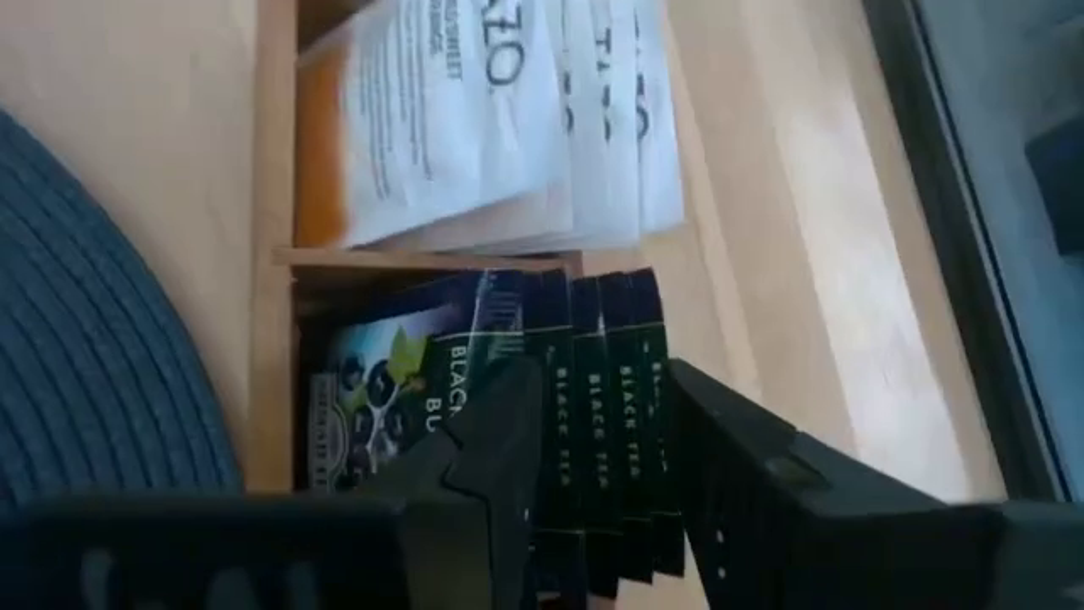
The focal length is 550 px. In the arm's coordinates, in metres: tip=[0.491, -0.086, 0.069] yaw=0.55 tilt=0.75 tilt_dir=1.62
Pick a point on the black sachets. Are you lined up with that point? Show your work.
Black sachets: at (612, 444)
Where the gripper would land, going straight down: (578, 399)
Error right in the picture ≈ 0.007 m
Error up in the picture ≈ -0.009 m
Picture right, in the arm's axes = (cos(yaw), sin(yaw)) = (cos(0.55), sin(0.55)) = (0.853, 0.523)
Picture up, in the arm's axes = (-sin(yaw), cos(yaw)) = (-0.523, 0.853)
Move = error right × picture right + error up × picture up = 0.007 × (0.853, 0.523) + (-0.009) × (-0.523, 0.853) = (0.011, -0.004) m
New position = tip + move = (0.491, -0.086) + (0.011, -0.004) = (0.502, -0.090) m
Length of the move = √(0.011² + (-0.004)²) = 0.012 m
Lined up (within 0.02 m)? 0.012 < 0.02, so yes
